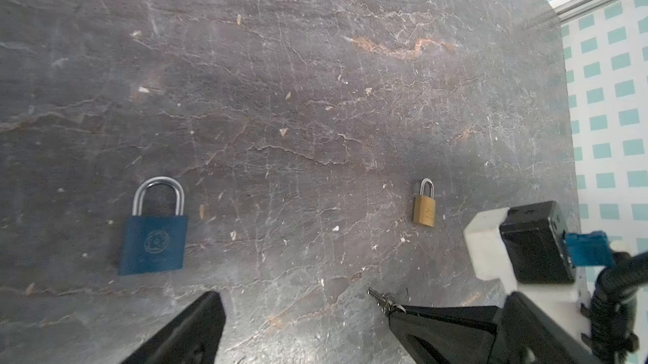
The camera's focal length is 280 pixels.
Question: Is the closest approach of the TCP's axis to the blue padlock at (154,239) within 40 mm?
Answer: No.

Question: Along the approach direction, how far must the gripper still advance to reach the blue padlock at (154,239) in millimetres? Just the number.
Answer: 40

